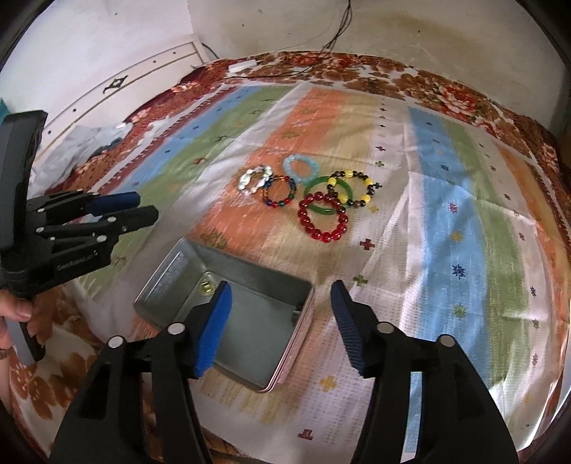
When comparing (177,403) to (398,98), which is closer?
(177,403)

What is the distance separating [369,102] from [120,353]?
2.327 feet

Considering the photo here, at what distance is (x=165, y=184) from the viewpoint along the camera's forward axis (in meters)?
0.367

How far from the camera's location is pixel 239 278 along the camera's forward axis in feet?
0.724

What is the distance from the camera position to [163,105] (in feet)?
2.242

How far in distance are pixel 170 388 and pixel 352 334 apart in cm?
7.1

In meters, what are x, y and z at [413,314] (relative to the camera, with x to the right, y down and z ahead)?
(0.138, 0.087, 0.196)

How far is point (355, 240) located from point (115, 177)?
0.560 metres

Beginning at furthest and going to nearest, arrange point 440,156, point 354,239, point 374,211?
point 440,156
point 374,211
point 354,239

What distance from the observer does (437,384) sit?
4.6cm

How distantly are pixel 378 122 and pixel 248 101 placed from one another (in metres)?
0.387

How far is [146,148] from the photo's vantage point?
48.3cm

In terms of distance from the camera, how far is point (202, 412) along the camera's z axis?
0.151 metres

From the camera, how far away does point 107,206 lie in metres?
0.149

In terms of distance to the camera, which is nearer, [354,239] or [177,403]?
[177,403]

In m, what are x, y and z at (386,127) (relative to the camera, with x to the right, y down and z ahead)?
(0.239, -0.250, 0.433)

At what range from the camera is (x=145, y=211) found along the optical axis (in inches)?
6.02
